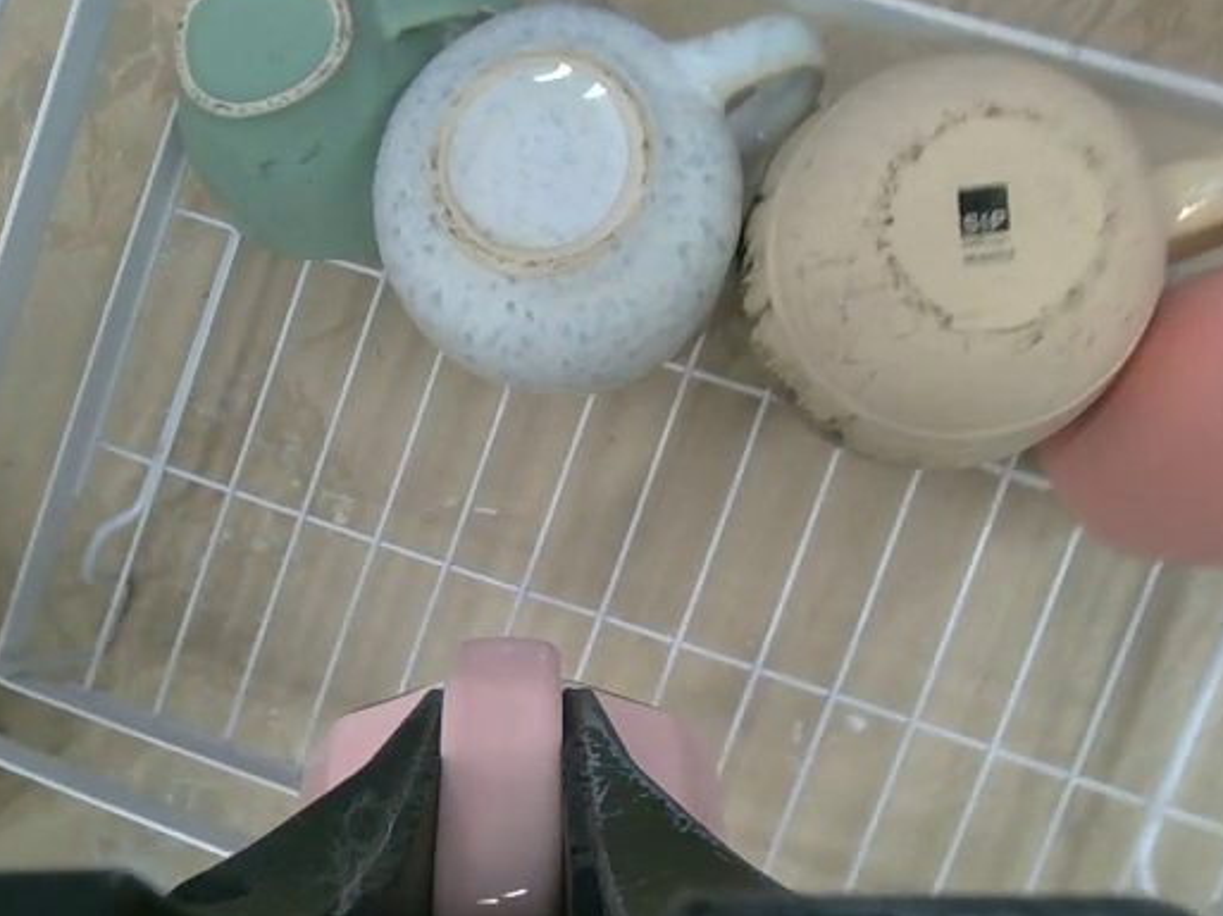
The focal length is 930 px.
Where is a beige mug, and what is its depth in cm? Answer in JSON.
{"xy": [969, 234], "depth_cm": 20.0}
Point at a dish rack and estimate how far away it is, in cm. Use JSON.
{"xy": [816, 635], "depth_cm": 33.7}
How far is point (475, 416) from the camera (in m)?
0.346
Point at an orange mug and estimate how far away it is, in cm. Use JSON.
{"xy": [1186, 468], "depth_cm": 21.7}
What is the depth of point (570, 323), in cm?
22.2
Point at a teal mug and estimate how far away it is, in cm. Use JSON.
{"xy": [296, 63], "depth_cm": 24.4}
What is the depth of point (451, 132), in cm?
21.5
